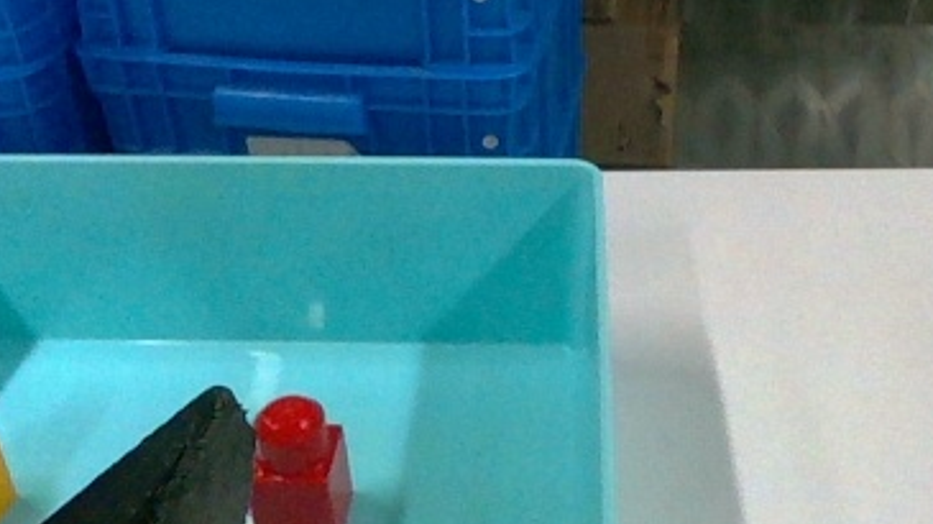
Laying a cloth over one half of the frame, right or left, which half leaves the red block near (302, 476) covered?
Left.
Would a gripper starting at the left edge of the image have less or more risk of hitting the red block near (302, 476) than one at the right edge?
More.
